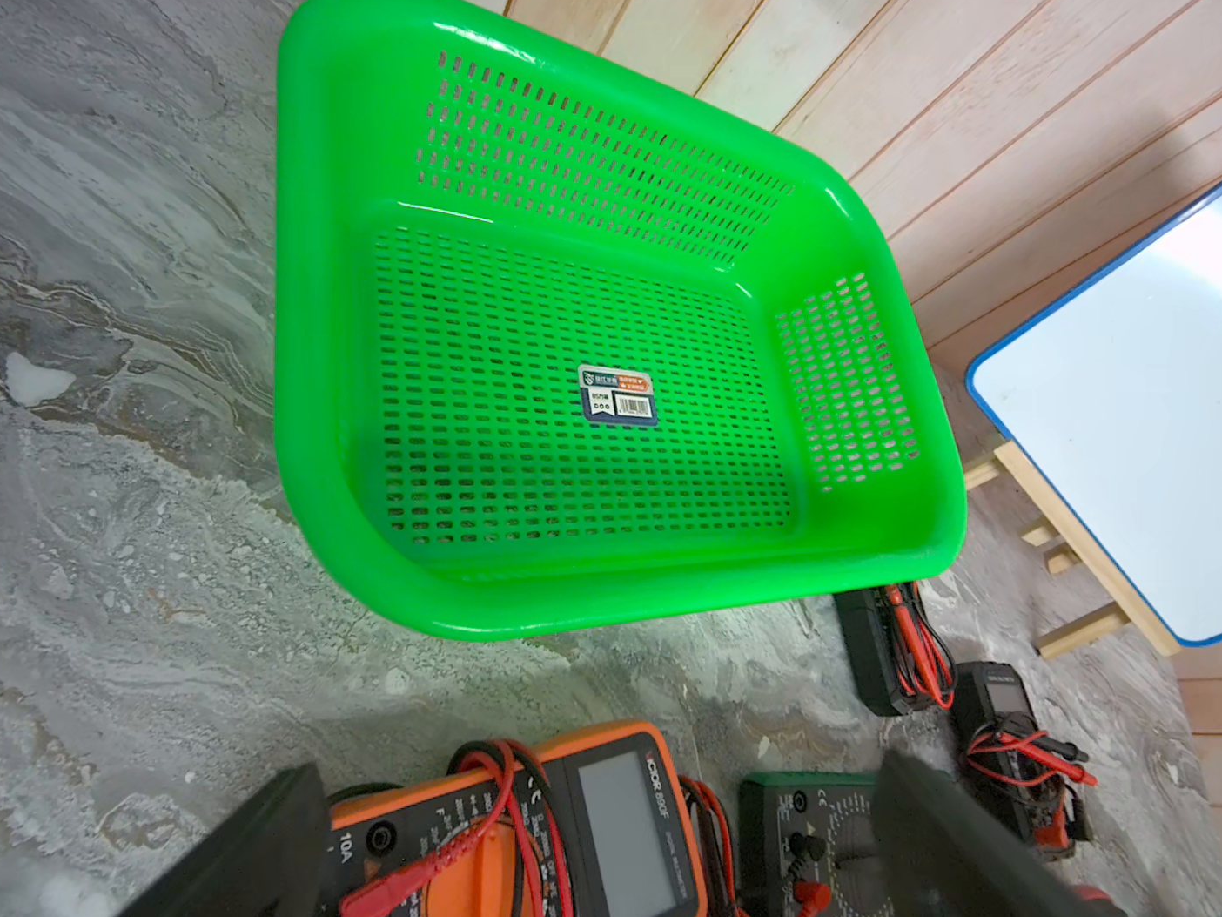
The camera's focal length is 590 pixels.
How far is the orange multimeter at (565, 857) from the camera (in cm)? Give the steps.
Actual size ≈ 13.8 cm
Edges: (340, 914), (689, 826)
Apparent size = sqrt((689 - 340)^2 + (914 - 826)^2) = 360 px
Distance from the camera = focal length * actual size / apparent size = 590 * 13.8 / 360 = 22.6 cm
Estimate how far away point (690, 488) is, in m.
0.367
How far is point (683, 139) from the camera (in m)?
0.339
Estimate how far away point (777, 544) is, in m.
0.388
